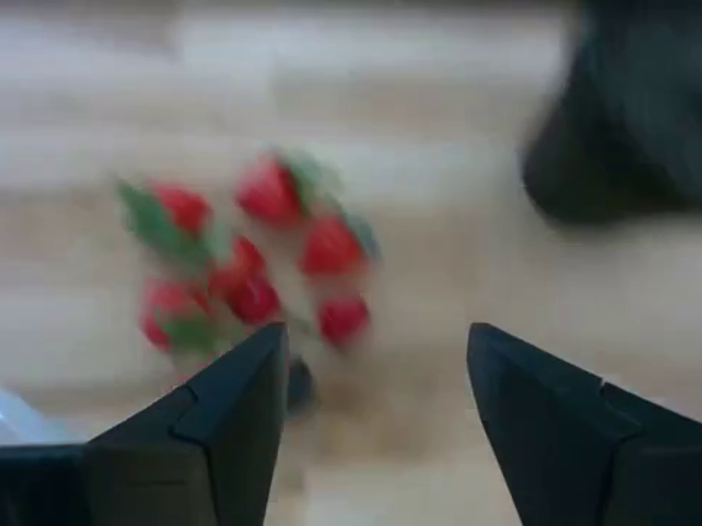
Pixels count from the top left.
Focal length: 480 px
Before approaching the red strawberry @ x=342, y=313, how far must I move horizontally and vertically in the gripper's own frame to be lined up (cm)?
left by 1.4 centimetres / down by 5.5 centimetres
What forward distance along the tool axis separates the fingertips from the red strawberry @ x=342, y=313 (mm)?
126 millimetres
